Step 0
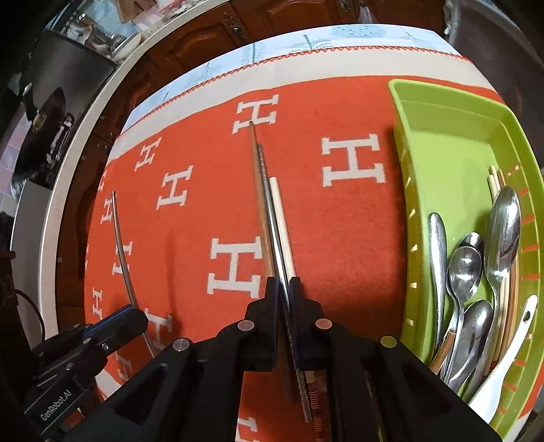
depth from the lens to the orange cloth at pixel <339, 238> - 12.5 cm
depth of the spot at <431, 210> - 10.7 cm
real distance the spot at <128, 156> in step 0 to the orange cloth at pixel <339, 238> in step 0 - 32.8 cm
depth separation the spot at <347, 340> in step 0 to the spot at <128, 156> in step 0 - 17.8 cm
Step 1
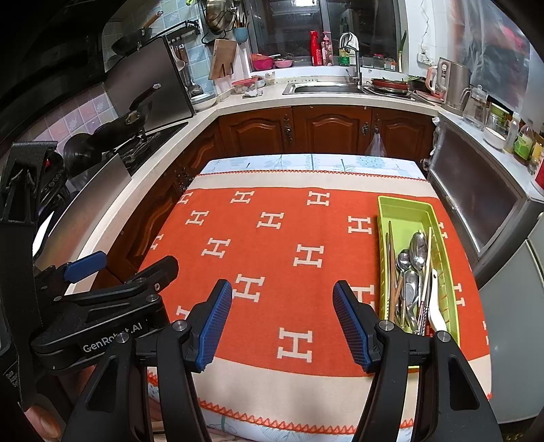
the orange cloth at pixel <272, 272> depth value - 34.0 cm
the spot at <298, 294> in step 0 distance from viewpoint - 10.3 cm
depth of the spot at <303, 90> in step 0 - 16.2 cm
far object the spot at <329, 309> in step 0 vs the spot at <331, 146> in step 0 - The spot at <331, 146> in step 0
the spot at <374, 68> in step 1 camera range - 98.2 cm
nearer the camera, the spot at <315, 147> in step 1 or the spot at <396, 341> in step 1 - The spot at <396, 341> in step 1
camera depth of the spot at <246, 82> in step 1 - 97.8 cm
